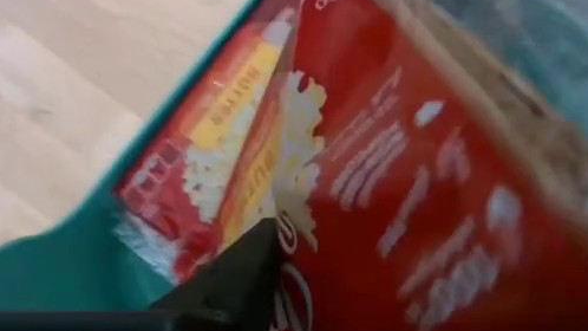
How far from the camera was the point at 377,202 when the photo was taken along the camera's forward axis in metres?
0.076

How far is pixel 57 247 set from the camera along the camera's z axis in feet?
0.582

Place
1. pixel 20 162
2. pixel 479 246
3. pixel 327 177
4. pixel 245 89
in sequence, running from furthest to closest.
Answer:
pixel 20 162, pixel 245 89, pixel 327 177, pixel 479 246

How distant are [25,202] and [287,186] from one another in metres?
0.246

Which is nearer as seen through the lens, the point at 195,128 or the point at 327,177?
the point at 327,177

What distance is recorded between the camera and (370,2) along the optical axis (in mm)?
94

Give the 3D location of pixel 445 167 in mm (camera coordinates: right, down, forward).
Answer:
(27, 0, 69)

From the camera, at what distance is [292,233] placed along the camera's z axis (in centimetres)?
8.9

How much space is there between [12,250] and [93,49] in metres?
0.162

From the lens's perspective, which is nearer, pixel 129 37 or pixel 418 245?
pixel 418 245

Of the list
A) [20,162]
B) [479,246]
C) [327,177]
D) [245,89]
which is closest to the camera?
[479,246]

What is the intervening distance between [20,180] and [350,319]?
26.9 cm

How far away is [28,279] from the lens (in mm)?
161

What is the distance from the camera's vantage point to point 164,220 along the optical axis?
0.597 feet

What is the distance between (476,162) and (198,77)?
0.506 ft

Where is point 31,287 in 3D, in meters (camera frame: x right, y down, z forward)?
(-0.114, 0.053, 0.161)

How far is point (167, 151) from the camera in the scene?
18.4cm

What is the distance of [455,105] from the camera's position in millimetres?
72

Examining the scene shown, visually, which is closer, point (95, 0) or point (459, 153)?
point (459, 153)

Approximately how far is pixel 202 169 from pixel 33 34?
189 millimetres

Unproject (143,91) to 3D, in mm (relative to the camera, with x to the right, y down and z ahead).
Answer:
(-106, -52, 266)

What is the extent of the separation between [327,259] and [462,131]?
37mm

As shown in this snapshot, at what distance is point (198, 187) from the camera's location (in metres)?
0.182
